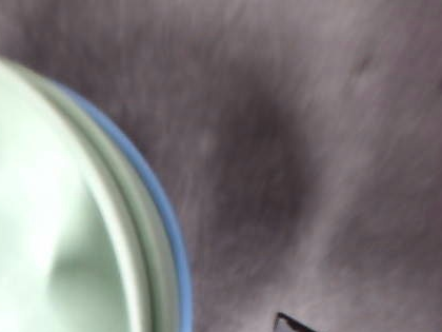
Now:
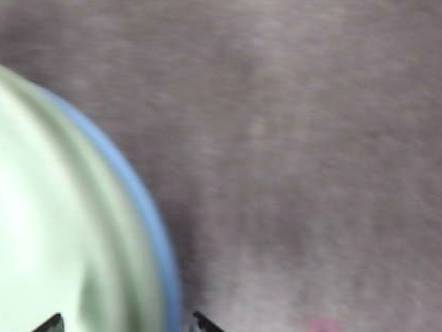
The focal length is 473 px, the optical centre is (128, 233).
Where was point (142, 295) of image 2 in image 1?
moved
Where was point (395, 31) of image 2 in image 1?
out of view
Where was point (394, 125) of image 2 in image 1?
out of view
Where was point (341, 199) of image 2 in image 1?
out of view
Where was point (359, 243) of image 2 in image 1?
out of view
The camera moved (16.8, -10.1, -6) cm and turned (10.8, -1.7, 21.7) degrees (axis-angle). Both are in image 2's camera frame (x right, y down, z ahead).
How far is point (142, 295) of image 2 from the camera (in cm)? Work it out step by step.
Match in image 1: it moved, so can't triangulate
Depth ≈ 11.9 cm
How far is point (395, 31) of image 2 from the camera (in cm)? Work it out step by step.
Match in image 1: out of view, so can't triangulate
Depth ≈ 14.7 cm
